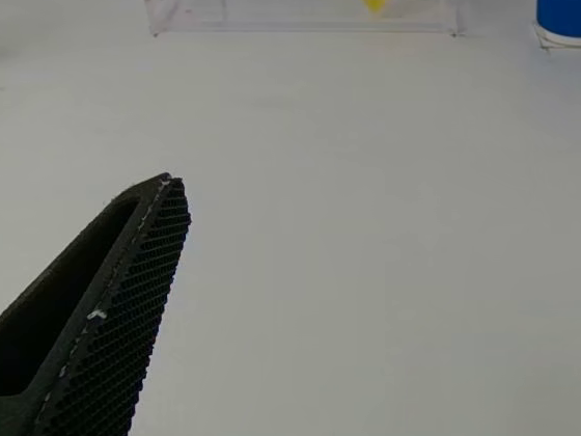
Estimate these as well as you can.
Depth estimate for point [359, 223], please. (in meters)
0.339 m
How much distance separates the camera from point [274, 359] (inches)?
10.9 in
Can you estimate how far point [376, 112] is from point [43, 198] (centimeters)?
19.7 cm
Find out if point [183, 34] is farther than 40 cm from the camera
yes
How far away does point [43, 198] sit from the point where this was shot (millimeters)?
377 mm
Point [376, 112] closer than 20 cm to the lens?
no
